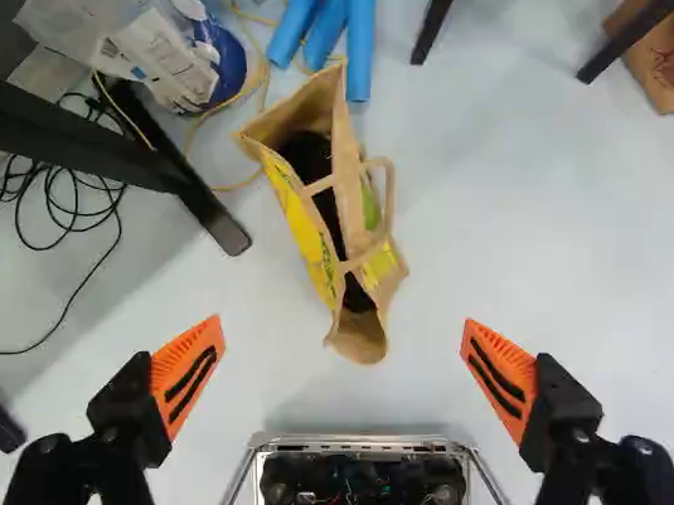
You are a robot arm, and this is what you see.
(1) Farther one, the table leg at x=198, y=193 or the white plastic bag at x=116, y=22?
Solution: The table leg.
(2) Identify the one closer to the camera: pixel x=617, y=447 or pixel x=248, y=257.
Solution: Pixel x=617, y=447.
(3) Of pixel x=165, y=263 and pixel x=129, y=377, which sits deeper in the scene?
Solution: Pixel x=165, y=263.
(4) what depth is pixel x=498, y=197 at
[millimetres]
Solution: 771 mm.
